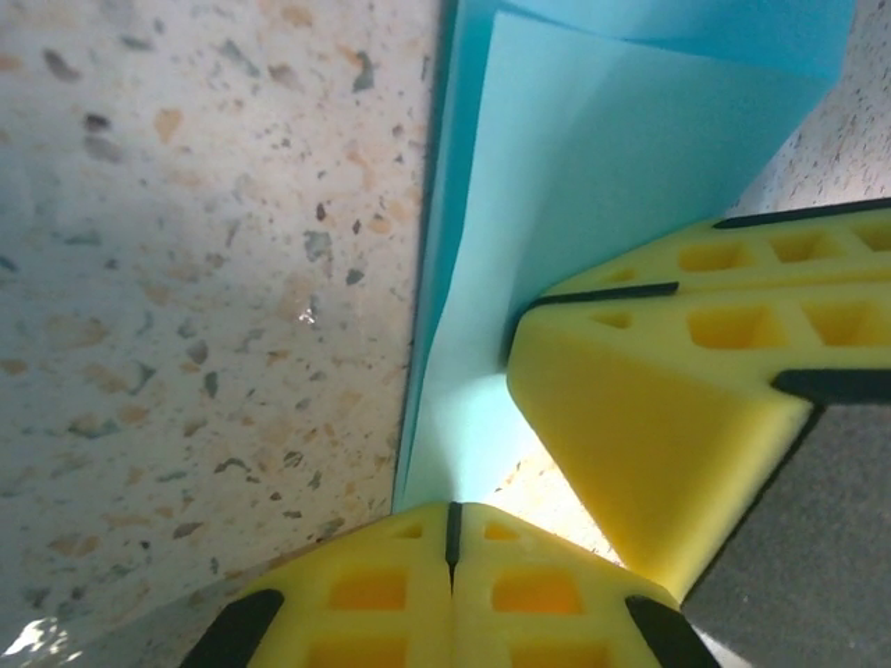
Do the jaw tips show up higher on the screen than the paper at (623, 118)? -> No
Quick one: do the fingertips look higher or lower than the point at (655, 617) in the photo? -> Higher
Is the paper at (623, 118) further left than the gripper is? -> No
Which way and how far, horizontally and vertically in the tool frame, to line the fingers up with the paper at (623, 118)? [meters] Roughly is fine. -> Right 0.02 m, up 0.06 m
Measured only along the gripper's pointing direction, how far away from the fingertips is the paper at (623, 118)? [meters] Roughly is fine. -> Approximately 0.02 m
